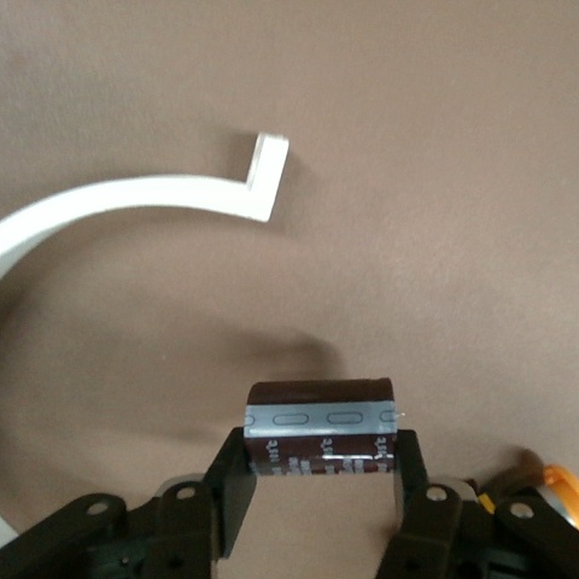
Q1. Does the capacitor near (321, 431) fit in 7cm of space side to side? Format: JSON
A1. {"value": true}

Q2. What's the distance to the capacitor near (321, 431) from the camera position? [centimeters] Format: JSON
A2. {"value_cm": 13.8}

